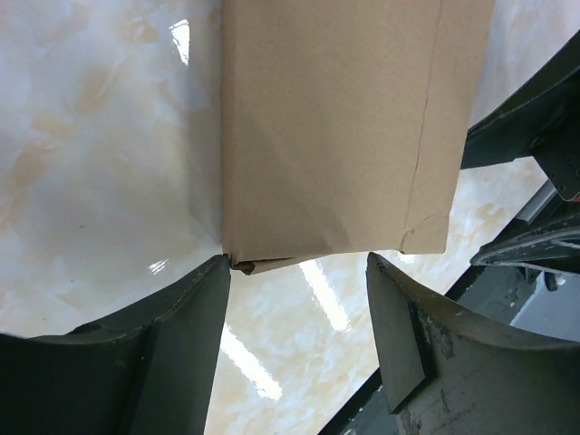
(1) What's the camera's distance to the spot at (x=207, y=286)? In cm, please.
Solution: 11.4 centimetres
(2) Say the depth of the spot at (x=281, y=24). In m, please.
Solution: 0.124 metres
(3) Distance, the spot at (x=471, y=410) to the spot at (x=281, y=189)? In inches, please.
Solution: 3.9 inches
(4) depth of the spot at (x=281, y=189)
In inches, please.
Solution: 5.6 inches
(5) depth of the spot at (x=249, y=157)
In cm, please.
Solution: 13.5 centimetres
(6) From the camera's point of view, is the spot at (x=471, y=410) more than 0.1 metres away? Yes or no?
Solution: No
